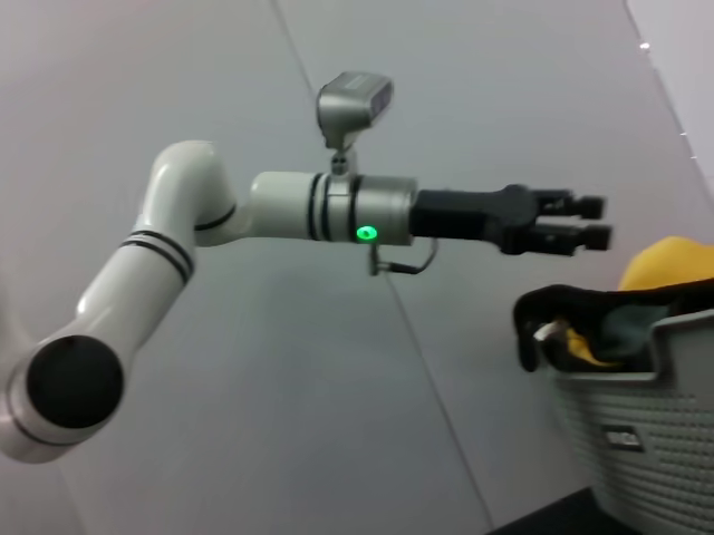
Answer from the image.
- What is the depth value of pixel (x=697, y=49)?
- about 75.5 cm
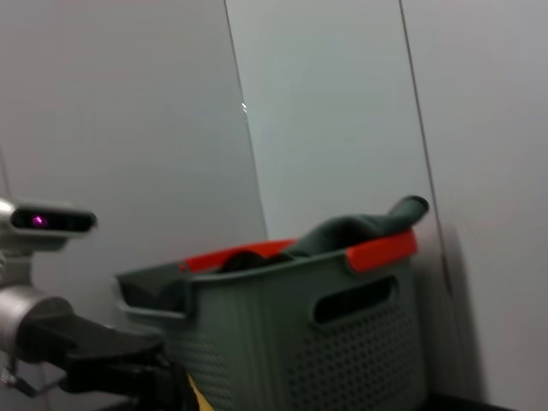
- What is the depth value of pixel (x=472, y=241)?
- about 63.3 cm
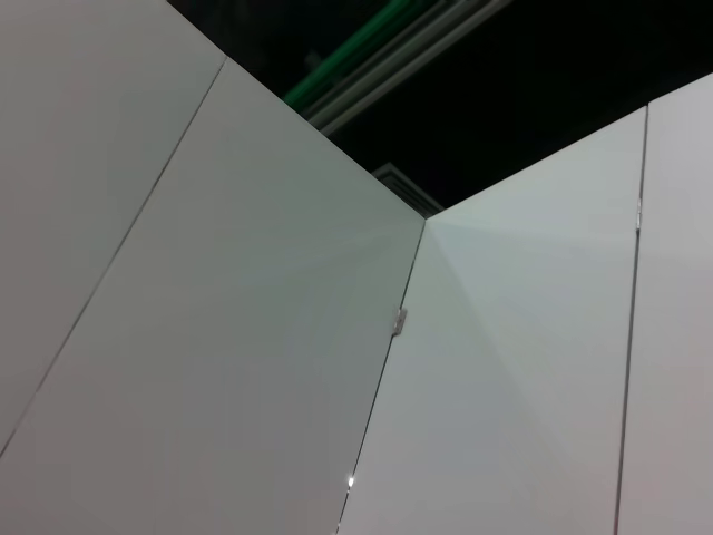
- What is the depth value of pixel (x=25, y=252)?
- about 66.9 cm
